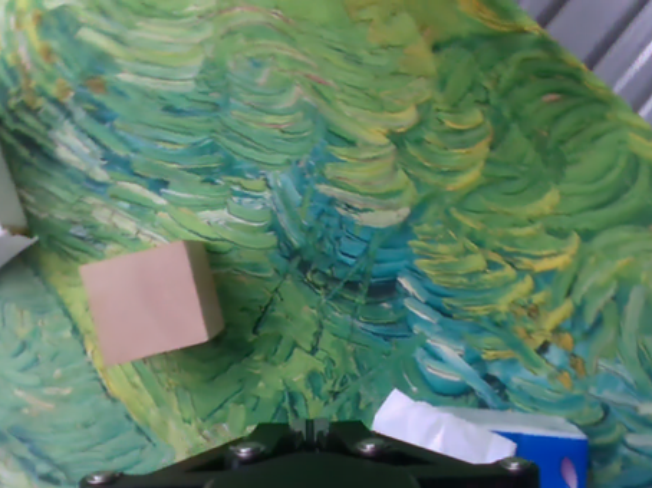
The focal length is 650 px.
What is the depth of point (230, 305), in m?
0.421
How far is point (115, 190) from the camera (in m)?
0.421
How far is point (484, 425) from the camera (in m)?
0.376
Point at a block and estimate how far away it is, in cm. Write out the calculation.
Location: (152, 299)
Edges: (93, 317), (214, 285)
Size in pixels = √((214 − 93)² + (317 − 285)²) = 125 px
Real size ≈ 7.3 cm
Depth = focal length × real size / size in pixels = 650 × 7.3 / 125 = 38.0 cm
